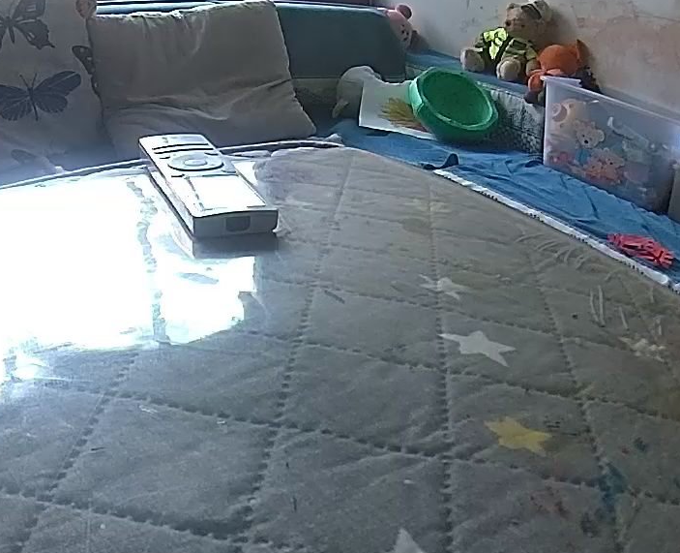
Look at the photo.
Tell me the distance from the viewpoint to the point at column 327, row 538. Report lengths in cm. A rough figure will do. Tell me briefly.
Depth: 20 centimeters.

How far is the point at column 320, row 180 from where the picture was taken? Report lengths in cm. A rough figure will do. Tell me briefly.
About 53 centimeters from the camera.

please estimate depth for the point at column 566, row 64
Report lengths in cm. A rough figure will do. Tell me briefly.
204 centimeters, roughly.

